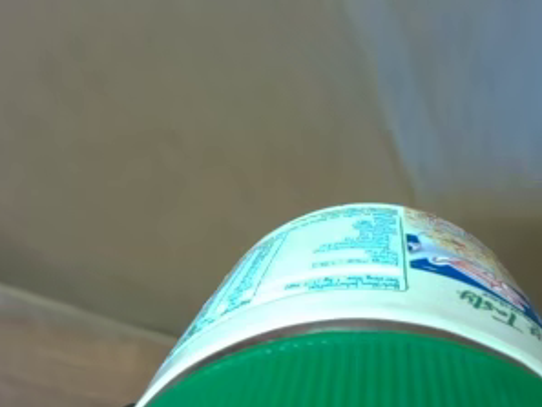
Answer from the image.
The surface at 437,185: how much farther than the surface at 291,298? Report lengths in mm. Reply in plain English. The surface at 437,185 is 109 mm farther back.
Tell me: the surface at 125,336 or the surface at 269,254, which is nearer the camera? Reply in plain English. Pretty sure it's the surface at 269,254.
Now find how far the surface at 356,48 is from the surface at 291,298. Report lengths in mm. Reply in plain English. I'd say 109 mm.
How far away does the surface at 356,48 sit from the point where this was shot? Report lengths in mm. Reply in plain English. The depth is 170 mm.
Estimate the distance between the camera and the surface at 165,79. Report lengths in mm. Reply in plain English. That's 228 mm.
From the camera, how far is the surface at 183,243? Report lengths in mm. Reply in plain English. 316 mm.
